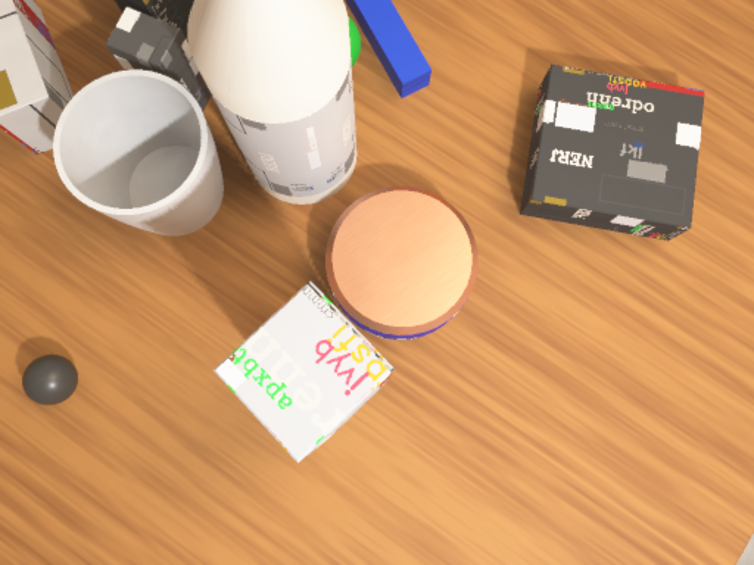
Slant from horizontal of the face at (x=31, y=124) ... 90°
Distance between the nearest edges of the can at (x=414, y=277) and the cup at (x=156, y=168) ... 6.9 cm
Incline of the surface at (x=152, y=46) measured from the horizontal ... 0°
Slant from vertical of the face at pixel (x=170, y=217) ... 5°
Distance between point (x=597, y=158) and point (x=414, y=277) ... 12.7 cm
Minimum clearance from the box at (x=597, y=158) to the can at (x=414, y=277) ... 3.9 cm
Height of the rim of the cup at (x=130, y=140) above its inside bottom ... 7.2 cm
